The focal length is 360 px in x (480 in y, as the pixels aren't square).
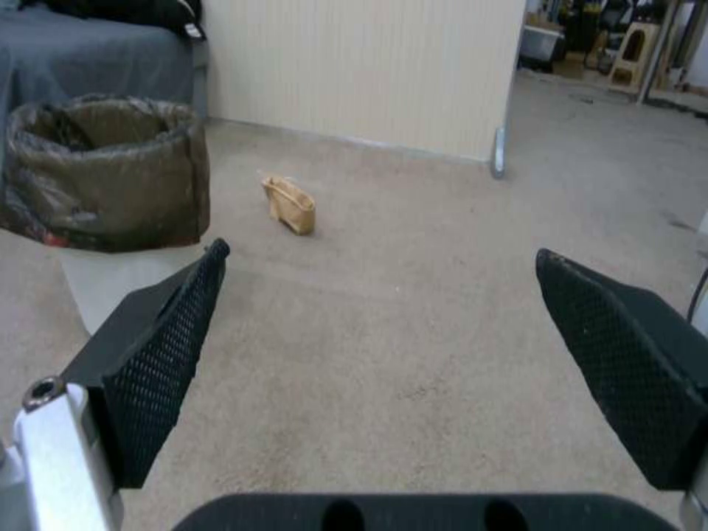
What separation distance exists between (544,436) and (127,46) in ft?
4.061

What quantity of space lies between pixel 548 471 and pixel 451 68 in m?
1.156

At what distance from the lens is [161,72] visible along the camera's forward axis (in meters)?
1.157

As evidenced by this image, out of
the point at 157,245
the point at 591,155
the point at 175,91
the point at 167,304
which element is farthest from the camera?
the point at 591,155

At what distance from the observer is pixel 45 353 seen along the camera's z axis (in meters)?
0.563

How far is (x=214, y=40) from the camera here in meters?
1.437

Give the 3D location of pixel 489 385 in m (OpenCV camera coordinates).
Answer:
(0.215, 0.142, 0.587)

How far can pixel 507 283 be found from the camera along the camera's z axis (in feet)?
2.682

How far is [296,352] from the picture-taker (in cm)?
61.0

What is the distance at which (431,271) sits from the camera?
825 millimetres

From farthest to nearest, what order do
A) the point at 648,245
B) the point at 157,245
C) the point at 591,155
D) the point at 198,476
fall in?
1. the point at 591,155
2. the point at 648,245
3. the point at 157,245
4. the point at 198,476

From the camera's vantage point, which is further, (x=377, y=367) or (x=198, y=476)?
(x=377, y=367)

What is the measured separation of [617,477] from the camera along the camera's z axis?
481 mm

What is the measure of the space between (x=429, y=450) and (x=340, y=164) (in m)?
0.945

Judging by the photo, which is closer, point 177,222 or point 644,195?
point 177,222

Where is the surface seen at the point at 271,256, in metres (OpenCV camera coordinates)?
(-0.191, -0.020, 0.821)

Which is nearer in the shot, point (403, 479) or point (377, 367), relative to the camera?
point (403, 479)

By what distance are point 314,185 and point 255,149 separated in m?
0.333

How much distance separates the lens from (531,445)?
51.0 centimetres

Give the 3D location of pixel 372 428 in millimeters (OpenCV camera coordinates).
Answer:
(23, 170, 513)

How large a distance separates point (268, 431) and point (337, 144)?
1103 millimetres

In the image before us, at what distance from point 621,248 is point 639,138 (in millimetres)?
1468

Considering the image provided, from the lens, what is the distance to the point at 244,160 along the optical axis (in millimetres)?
1240
